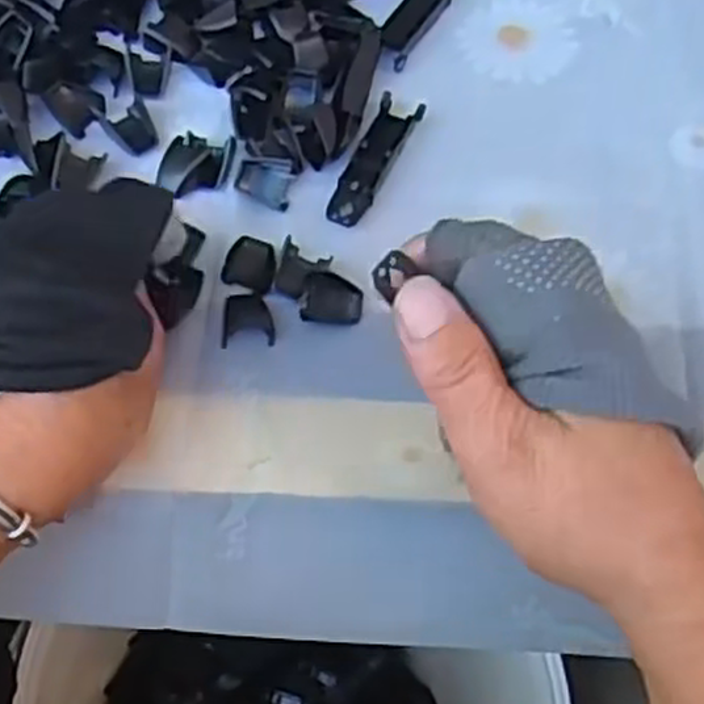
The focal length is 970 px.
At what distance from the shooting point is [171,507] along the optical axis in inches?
13.14

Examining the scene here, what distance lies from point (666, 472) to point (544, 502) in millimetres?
34

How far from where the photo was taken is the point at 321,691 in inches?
28.18

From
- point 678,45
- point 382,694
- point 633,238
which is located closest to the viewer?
point 633,238

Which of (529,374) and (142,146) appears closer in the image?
(529,374)

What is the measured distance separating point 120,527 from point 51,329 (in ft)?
0.261

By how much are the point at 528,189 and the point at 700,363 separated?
97 millimetres

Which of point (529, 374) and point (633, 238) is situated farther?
point (633, 238)

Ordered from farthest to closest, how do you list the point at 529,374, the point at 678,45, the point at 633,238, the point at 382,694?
the point at 382,694
the point at 678,45
the point at 633,238
the point at 529,374

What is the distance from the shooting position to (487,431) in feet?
0.863

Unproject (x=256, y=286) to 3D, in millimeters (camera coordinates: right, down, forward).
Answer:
(-37, -25, 371)

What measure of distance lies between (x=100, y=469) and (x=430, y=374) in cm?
10.9

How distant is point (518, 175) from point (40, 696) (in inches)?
13.98

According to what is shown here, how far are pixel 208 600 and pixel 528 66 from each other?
265 mm

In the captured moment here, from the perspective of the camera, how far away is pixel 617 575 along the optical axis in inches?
10.18

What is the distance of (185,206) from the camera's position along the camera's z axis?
38.7 cm

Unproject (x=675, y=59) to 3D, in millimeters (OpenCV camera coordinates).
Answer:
(136, -123, 435)

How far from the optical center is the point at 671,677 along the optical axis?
0.267 meters

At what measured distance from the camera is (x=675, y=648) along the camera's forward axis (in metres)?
0.264

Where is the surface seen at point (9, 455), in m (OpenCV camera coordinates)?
(-0.100, 0.030, 0.274)

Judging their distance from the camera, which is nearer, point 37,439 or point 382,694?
point 37,439

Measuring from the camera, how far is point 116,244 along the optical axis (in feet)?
0.996

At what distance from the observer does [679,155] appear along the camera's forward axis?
0.413 m
